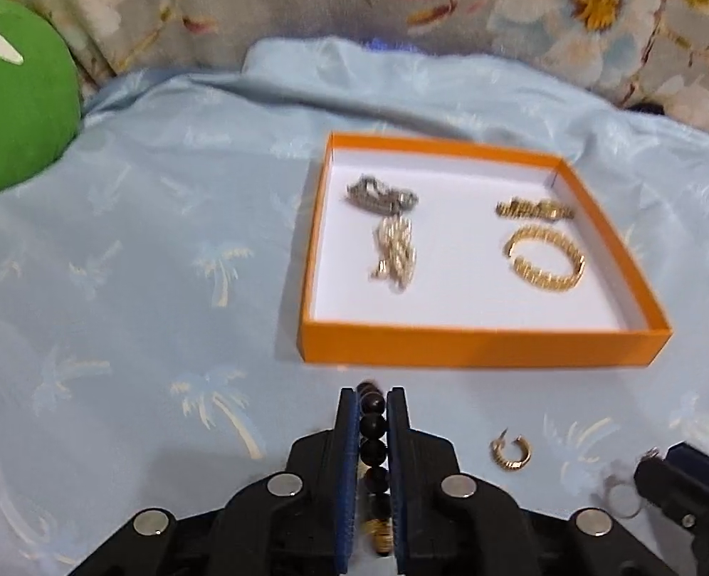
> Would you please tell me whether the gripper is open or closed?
The gripper is closed, or nearly so, around a string of dark beads.
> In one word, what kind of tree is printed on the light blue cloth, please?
Palm
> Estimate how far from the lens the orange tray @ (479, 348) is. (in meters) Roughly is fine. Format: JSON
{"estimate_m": 0.20}
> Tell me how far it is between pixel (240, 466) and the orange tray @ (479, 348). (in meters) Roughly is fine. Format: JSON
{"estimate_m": 0.12}
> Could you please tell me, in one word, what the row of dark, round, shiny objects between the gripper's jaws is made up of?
Beads
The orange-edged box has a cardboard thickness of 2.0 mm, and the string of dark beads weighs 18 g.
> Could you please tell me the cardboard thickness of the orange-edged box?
The cardboard thickness of the orange-edged box is 2.0 mm.
